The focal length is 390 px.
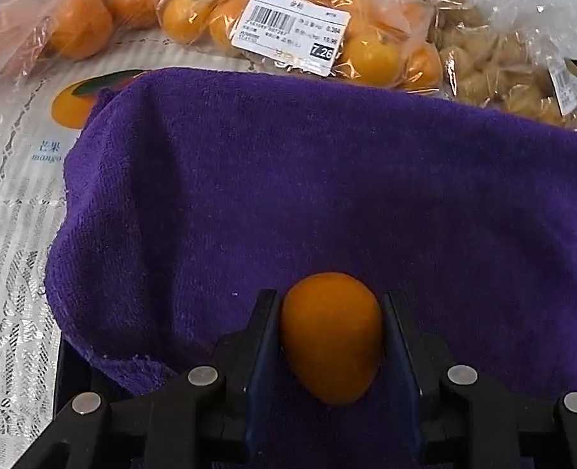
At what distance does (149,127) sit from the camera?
13.7 cm

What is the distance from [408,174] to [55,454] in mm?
165

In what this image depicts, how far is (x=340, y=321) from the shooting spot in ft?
0.351

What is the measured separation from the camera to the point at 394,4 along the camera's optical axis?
0.625 feet

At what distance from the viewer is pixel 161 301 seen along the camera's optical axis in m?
0.127

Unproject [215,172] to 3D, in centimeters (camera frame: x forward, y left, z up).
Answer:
(15.2, 2.9, 2.4)

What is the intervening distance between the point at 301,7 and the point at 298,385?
182 millimetres

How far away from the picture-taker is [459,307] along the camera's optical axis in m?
0.146

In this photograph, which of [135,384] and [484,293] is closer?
[135,384]

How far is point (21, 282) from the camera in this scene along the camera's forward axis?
5.21 inches

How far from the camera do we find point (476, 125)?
0.158 meters

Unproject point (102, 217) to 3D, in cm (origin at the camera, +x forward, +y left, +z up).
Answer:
(11.2, 5.8, 0.4)

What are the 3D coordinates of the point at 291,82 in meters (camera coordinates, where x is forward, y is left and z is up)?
(0.148, 0.000, 0.060)

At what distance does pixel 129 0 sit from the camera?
0.636ft

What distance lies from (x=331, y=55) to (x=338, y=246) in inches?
3.99

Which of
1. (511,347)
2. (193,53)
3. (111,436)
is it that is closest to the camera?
(111,436)

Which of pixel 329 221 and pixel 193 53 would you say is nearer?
pixel 329 221

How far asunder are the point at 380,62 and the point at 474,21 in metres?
0.081

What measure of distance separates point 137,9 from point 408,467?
0.877ft

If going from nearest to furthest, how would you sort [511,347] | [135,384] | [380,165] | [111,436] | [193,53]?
[111,436] → [135,384] → [511,347] → [380,165] → [193,53]

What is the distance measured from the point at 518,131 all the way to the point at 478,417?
14.7 cm

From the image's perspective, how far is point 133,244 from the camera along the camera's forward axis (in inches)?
4.74
